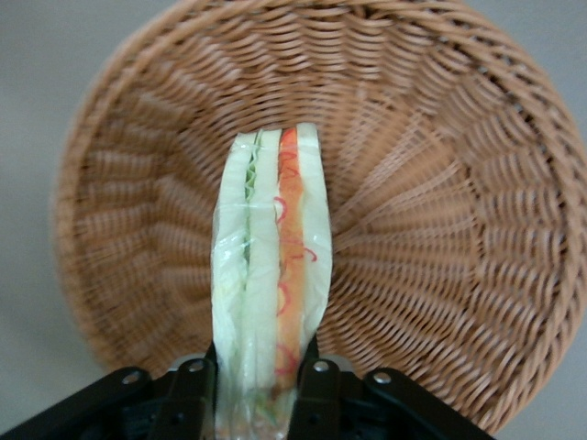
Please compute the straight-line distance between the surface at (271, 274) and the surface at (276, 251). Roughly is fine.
1 cm
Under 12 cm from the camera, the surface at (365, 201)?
no
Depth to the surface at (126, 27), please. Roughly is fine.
23 cm
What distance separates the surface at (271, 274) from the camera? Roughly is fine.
14 cm
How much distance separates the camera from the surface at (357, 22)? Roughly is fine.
17 cm
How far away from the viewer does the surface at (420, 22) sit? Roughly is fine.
16 cm
